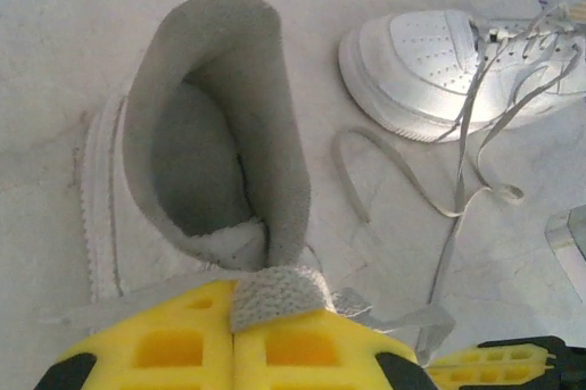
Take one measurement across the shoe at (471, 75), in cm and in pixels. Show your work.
Physical size ≈ 9.7 cm
Edges: (468, 15), (475, 131)
Size in pixels = √((475 − 468)² + (131 − 15)²) = 116 px
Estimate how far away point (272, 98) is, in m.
0.16
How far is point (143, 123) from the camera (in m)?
0.15
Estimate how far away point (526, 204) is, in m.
0.42
